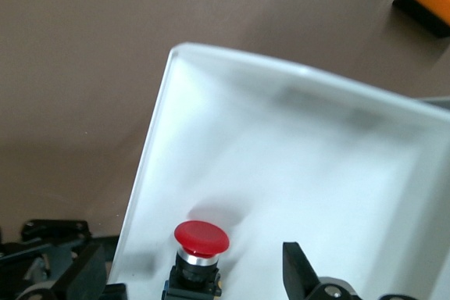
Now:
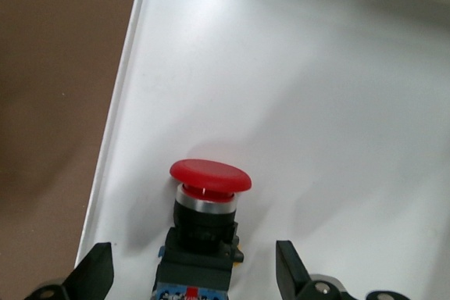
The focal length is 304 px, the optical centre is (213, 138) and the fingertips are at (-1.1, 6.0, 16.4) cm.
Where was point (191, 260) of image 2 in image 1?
[186, 294]
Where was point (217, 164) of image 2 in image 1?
[207, 226]
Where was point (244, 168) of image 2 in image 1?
[226, 228]
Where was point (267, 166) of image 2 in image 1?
[242, 226]
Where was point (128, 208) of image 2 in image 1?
[143, 251]
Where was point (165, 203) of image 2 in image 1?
[169, 248]
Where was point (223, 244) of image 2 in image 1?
[208, 283]
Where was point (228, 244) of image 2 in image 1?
[211, 283]
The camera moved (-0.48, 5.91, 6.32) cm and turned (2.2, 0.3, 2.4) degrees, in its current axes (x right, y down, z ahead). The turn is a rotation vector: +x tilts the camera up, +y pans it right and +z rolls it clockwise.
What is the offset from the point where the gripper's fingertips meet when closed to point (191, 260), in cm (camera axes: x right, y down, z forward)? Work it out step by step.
In image 1: (186, 294)
Lens distortion: small
Corrected for the turn = (186, 294) rotated by (-2.2, -0.3, -2.4) degrees = (191, 310)
Parallax in y = 310 - 260 = 50 px
Pixels from centre = 310 - 138 = 172 px
Depth = (focal length · move down - pixels from centre · move ahead) / parallax = (304 · 5.91 - 172 · 6.32) / 50 = (1796.64 - 1087.04) / 50 = 709.6 / 50 = 14.2 cm
Right of the camera = (x - centre x) · depth / focal length = (191 - 213) · 14.2 / 304 = -1.0 cm
Down from the camera = (y - centre y) · depth / focal length = (260 - 138) · 14.2 / 304 = 5.7 cm
Offset = (right, down, depth) - fingertips = (-1.0, 5.7, 14.2) - (-1.1, 6.0, 16.4) = (0.1, -0.3, -2.2) cm
Is that point where the fingertips would close? yes
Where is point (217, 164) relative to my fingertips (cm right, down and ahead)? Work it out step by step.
In image 1: (207, 226)
Lens distortion: small
Corrected for the turn = (207, 226) rotated by (-2.2, -0.3, -2.4) degrees = (209, 239)
Parallax in y = 239 - 164 = 75 px
Pixels from centre = 239 - 138 = 101 px
Depth = (focal length · move down - pixels from centre · move ahead) / parallax = (304 · 5.91 - 101 · 6.32) / 75 = (1796.64 - 638.32) / 75 = 1158.32 / 75 = 15.4 cm
Right of the camera = (x - centre x) · depth / focal length = (217 - 213) · 15.4 / 304 = 0.2 cm
Down from the camera = (y - centre y) · depth / focal length = (164 - 138) · 15.4 / 304 = 1.3 cm
Offset = (right, down, depth) - fingertips = (0.2, 1.3, 15.4) - (-1.1, 6.0, 16.4) = (1.3, -4.7, -1.0) cm
Is that point where the fingertips would close? no
